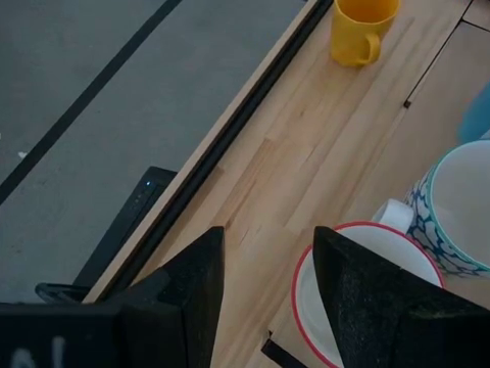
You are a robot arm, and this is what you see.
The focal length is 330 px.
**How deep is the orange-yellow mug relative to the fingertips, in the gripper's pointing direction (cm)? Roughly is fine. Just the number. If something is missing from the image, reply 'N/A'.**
38

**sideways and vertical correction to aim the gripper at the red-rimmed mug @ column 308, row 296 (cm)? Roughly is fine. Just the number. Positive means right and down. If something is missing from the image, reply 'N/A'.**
(+3, +7)

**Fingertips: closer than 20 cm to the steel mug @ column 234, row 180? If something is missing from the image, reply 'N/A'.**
N/A

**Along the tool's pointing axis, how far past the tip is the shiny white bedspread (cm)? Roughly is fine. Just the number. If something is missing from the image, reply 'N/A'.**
N/A

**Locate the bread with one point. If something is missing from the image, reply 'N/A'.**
N/A

